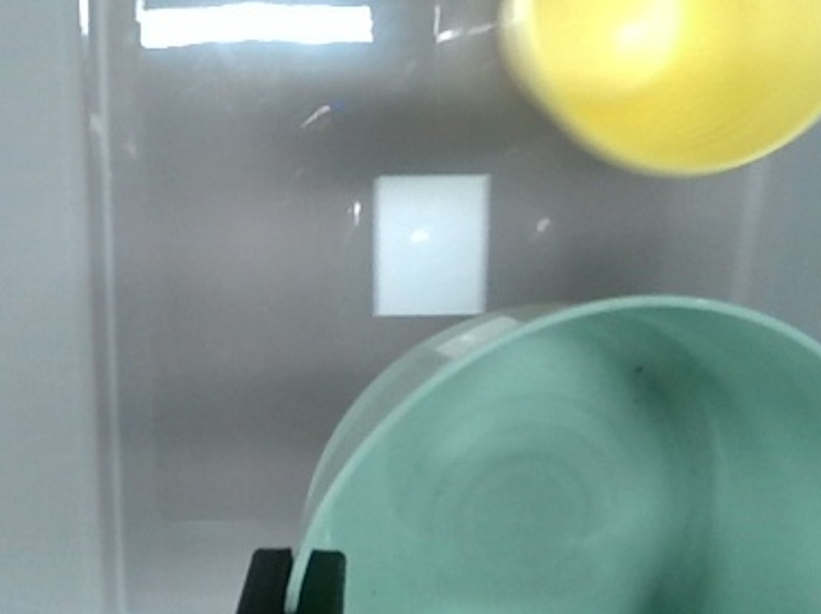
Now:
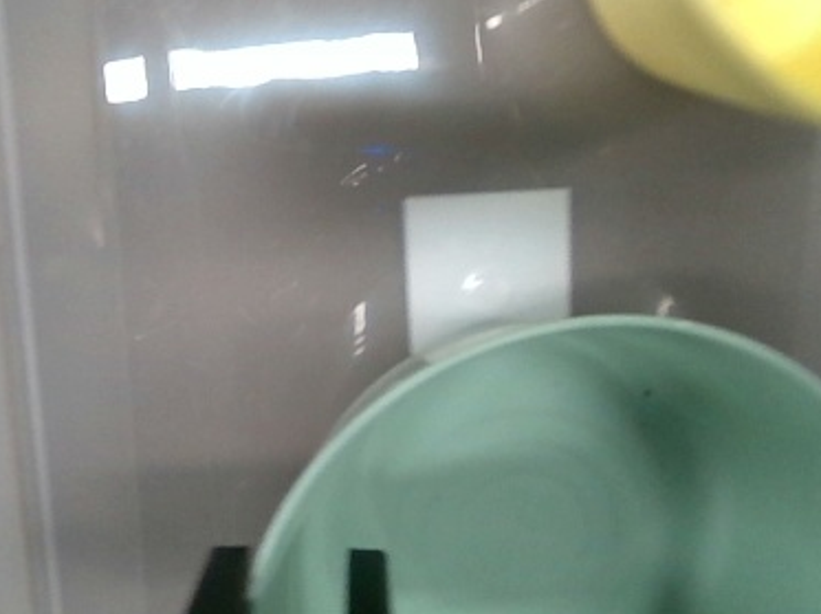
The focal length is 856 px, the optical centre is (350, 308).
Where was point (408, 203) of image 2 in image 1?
[380, 179]
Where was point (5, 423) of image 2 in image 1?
[88, 322]
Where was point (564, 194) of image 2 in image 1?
[485, 179]
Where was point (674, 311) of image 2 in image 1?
[554, 262]
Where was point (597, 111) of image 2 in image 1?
[508, 125]
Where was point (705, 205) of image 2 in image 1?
[577, 192]
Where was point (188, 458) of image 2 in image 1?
[217, 352]
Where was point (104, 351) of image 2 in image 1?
[162, 273]
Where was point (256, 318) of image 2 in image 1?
[270, 255]
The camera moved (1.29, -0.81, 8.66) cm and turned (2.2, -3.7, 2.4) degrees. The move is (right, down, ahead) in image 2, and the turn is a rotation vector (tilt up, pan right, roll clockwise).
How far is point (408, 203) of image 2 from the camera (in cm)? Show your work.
Same point in image 1: (380, 179)
Lens distortion: small
Without the rotation = (380, 179) rotated by (-2.2, 3.7, -2.4) degrees = (430, 210)
Shift in x = 430 - 408 = 22 px
Pixels from centre = 430 - 350 = 80 px
Depth = (focal length * move right - pixels from centre * move ahead) / shift = (856 * 1.29 - 80 * 8.66) / 22 = (1104.24 - 692.8) / 22 = 411.44 / 22 = 18.7 cm
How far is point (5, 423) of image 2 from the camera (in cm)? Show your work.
Same point in image 1: (88, 322)
Lens distortion: small
Without the rotation = (88, 322) rotated by (-2.2, 3.7, -2.4) degrees = (148, 364)
Shift in x = 148 - 5 = 143 px
Pixels from centre = 148 - 350 = -202 px
Depth = (focal length * move right - pixels from centre * move ahead) / shift = (856 * 1.29 - (-202) * 8.66) / 143 = (1104.24 - (-1749.32)) / 143 = 2853.56 / 143 = 20.0 cm
